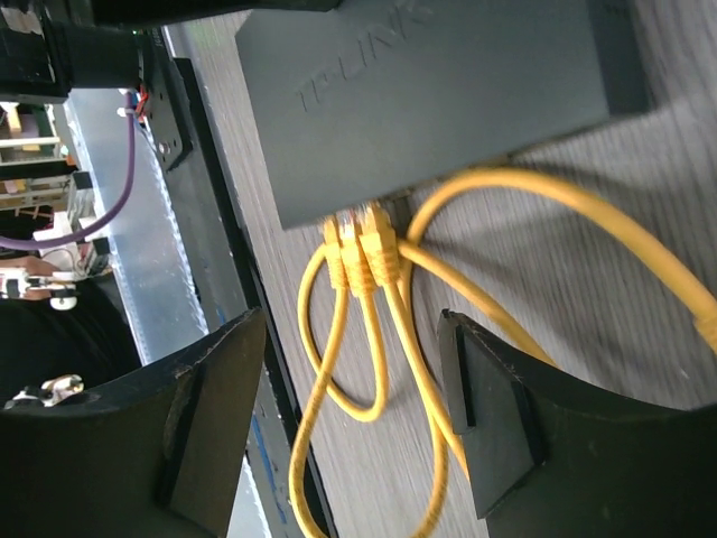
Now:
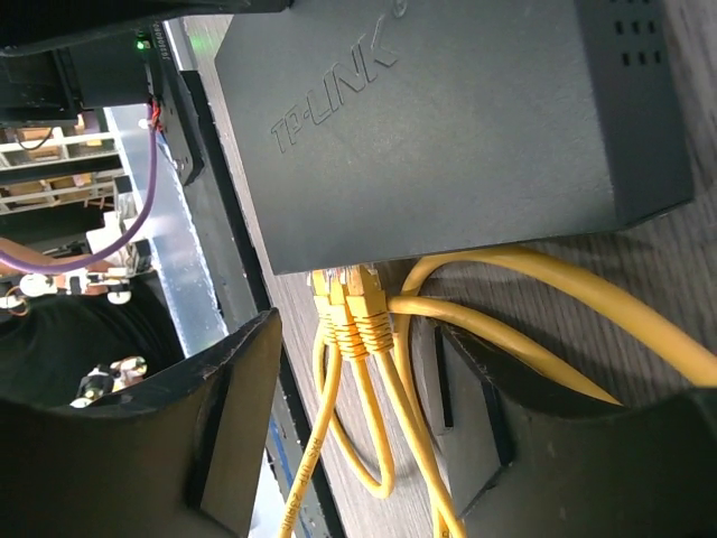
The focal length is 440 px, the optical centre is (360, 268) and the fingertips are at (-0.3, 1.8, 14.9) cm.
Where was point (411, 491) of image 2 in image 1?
[402, 415]
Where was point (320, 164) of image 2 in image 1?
[346, 112]
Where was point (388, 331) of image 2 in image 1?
[396, 265]
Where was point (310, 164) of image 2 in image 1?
[336, 114]
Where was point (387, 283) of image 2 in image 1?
[396, 224]
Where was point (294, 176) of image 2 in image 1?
[317, 129]
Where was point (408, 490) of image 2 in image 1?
[399, 415]
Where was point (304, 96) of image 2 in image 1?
[336, 57]
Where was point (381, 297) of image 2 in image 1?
[391, 234]
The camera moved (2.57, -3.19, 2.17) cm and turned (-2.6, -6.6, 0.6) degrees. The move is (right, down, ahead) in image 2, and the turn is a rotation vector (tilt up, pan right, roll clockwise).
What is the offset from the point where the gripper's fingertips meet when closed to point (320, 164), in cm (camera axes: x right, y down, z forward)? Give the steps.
Match in image 1: (346, 112)
Lens distortion: small
With the camera's turn undone = (346, 112) rotated by (2.6, 6.6, -0.6) degrees = (395, 89)
Parallax in x = 395 - 320 = 75 px
Pixels from centre = 395 - 360 = 35 px
Depth = (focal length * move right - pixels from centre * move ahead) / parallax = (440 * 2.57 - 35 * 2.17) / 75 = (1130.8 - 75.95) / 75 = 1054.85 / 75 = 14.1 cm
Right of the camera = (x - centre x) * depth / focal length = (320 - 360) * 14.1 / 440 = -1.3 cm
Down from the camera = (y - centre y) * depth / focal length = (164 - 268) * 14.1 / 440 = -3.3 cm
Offset = (right, down, depth) - fingertips = (-1.3, -3.3, 14.1) - (-0.3, 1.8, 14.9) = (-1.0, -5.1, -0.8) cm
Between the fingers? no
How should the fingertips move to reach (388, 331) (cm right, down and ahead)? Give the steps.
Match in image 1: (396, 265)
Lens distortion: small
With the camera's turn undone = (396, 265) rotated by (2.6, 6.6, -0.6) degrees = (448, 244)
Parallax in y = 244 - 331 = -87 px
Pixels from centre = 244 - 268 = -24 px
Depth = (focal length * move down - pixels from centre * move ahead) / parallax = (440 * (-3.19) - (-24) * 2.17) / (-87) = (-1403.6 - (-52.08)) / (-87) = -1351.52 / (-87) = 15.5 cm
Right of the camera = (x - centre x) * depth / focal length = (388 - 360) * 15.5 / 440 = 1.0 cm
Down from the camera = (y - centre y) * depth / focal length = (331 - 268) * 15.5 / 440 = 2.2 cm
Offset = (right, down, depth) - fingertips = (1.0, 2.2, 15.5) - (-0.3, 1.8, 14.9) = (1.3, 0.4, 0.6) cm
Between the fingers? yes
